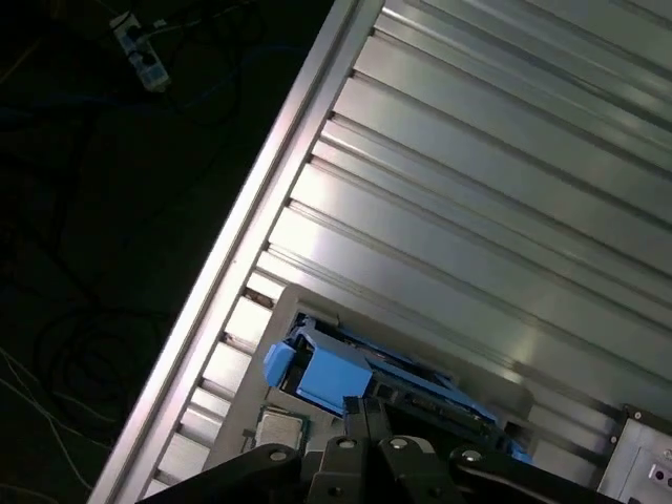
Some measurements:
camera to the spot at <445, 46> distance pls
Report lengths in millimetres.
342 millimetres
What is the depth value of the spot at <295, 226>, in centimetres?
33.3 centimetres
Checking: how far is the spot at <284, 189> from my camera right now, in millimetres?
334 millimetres
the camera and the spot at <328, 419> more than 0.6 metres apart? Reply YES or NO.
NO
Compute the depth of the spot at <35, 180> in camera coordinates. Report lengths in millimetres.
1116 millimetres
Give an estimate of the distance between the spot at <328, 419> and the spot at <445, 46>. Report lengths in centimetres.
31.3 centimetres
